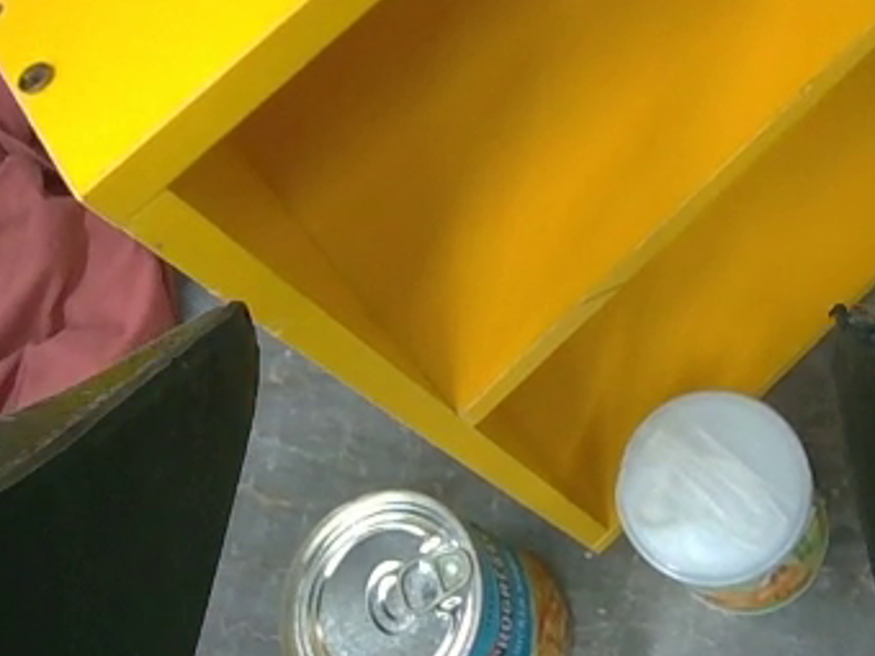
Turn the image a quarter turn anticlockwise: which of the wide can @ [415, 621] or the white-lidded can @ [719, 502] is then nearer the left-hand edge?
The white-lidded can
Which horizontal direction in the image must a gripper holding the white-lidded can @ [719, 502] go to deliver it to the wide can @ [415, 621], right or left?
Left
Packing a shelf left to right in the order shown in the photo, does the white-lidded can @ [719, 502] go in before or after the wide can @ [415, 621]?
After
